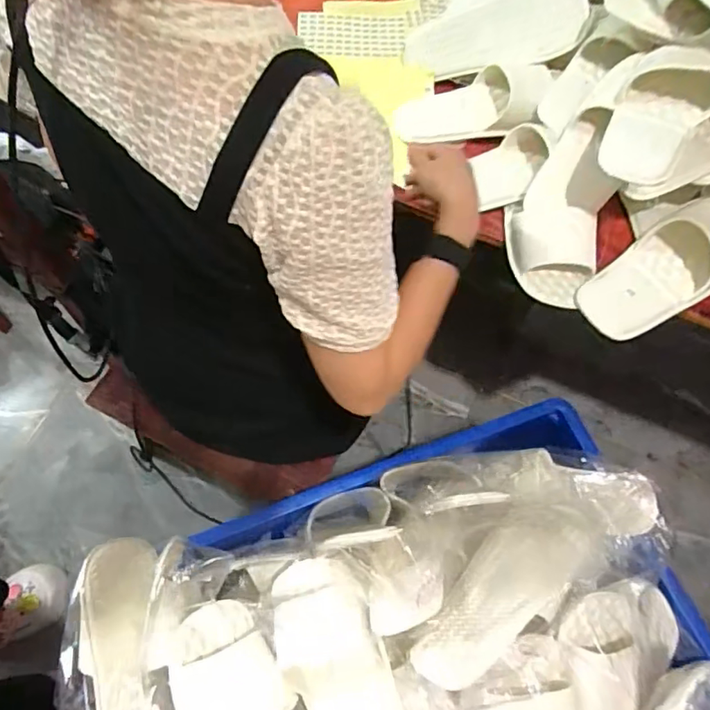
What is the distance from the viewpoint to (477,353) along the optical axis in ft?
4.41

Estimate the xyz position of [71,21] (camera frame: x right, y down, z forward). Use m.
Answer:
(-0.201, -0.233, 0.392)

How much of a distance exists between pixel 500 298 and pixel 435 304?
2.364ft

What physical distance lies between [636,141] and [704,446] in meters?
0.84

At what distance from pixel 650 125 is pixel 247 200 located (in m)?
0.48

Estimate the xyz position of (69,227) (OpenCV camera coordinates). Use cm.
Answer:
(-40.4, -17.8, 76.1)

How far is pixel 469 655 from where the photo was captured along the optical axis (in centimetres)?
45.9

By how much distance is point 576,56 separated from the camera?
0.77m

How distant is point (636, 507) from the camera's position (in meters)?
0.66

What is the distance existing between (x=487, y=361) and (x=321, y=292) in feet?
3.22

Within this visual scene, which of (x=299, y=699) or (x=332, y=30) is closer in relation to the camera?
(x=299, y=699)

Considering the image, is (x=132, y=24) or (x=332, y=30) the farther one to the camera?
(x=332, y=30)

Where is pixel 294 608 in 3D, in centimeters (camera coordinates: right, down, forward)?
(-6.3, 26.4, 54.1)

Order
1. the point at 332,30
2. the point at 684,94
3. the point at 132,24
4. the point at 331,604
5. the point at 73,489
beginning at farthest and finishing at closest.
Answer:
the point at 73,489 > the point at 332,30 > the point at 684,94 > the point at 331,604 > the point at 132,24

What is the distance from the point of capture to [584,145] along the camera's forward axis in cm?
69.5

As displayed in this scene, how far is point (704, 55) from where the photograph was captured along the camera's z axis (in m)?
0.65

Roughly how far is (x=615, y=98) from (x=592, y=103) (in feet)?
0.10

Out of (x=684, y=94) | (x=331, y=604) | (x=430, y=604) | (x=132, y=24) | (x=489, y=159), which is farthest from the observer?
(x=489, y=159)

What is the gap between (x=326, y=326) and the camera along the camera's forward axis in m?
0.47

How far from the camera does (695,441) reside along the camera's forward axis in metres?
1.21

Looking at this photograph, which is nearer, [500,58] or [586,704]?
[586,704]

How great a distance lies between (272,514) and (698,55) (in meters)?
0.70

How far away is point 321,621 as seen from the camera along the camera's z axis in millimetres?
531
